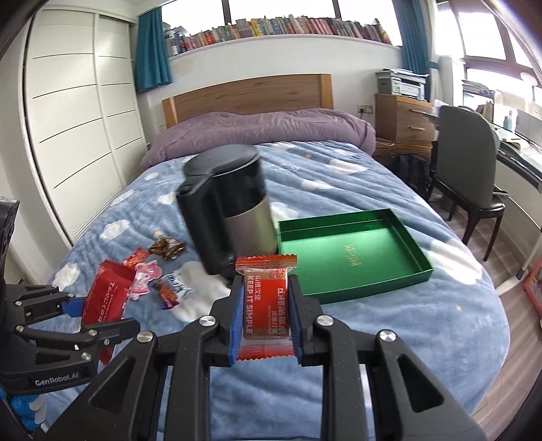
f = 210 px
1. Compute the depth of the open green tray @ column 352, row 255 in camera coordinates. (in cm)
approximately 40.9 cm
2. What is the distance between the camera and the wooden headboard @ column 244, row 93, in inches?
approximately 60.7 in
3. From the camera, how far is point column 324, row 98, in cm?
approximately 151.7 cm
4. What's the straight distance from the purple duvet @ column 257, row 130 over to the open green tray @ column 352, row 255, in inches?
approximately 41.5 in
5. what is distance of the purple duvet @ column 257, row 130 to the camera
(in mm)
approximately 1199 mm
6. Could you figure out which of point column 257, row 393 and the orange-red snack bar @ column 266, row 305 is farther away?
point column 257, row 393
